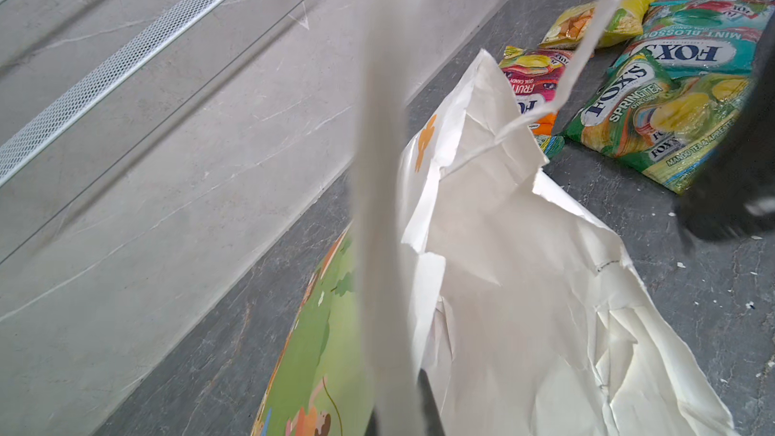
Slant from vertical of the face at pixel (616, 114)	69 deg
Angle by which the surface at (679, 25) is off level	2 deg
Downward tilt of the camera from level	44 deg
